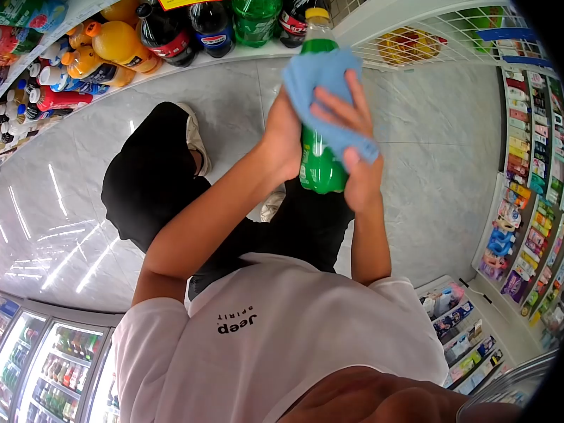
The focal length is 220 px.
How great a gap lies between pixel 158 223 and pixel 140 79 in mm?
542

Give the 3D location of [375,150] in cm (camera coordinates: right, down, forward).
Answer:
(9.3, -5.9, 19.4)

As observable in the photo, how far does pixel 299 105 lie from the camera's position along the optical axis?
194mm

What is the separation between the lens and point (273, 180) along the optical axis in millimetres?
259

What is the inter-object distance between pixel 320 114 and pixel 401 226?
106.8 cm

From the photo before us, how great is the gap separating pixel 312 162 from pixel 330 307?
0.618ft

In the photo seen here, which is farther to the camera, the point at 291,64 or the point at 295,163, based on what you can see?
the point at 295,163

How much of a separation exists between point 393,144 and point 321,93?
829 millimetres

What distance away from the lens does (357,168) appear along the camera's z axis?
0.204 meters

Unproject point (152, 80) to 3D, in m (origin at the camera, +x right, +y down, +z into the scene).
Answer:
(-0.432, -0.461, 0.550)

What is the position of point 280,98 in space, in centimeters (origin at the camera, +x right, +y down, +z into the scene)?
(0.1, -12.4, 21.5)

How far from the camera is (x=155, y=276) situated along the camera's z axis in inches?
9.85

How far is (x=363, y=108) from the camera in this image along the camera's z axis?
0.681ft

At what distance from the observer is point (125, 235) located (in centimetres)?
25.6

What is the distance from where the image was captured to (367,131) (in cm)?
21.2

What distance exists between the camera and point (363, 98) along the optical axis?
0.204 meters

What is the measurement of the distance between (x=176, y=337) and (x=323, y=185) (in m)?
0.245

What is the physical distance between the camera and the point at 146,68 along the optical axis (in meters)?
0.415

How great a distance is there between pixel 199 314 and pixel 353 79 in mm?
328

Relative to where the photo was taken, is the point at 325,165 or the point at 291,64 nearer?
the point at 291,64
